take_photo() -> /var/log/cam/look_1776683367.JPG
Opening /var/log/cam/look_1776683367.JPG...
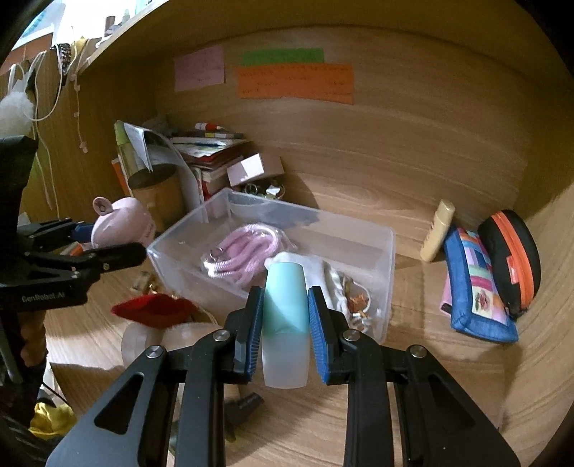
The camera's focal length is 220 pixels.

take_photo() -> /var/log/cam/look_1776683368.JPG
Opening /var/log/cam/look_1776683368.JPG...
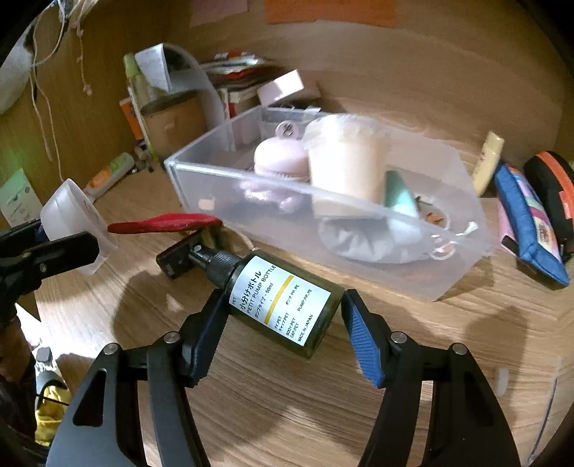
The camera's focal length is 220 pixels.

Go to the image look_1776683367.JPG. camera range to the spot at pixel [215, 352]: 6.6 cm
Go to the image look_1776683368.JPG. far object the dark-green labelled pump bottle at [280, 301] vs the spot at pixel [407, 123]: The spot at pixel [407, 123]
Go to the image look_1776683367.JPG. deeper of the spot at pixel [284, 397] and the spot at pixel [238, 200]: The spot at pixel [238, 200]
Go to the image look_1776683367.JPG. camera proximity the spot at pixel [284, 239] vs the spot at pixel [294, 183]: The spot at pixel [284, 239]
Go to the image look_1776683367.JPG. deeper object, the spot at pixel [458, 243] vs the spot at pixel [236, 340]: The spot at pixel [458, 243]
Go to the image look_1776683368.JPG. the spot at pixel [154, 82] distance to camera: 22.4 cm
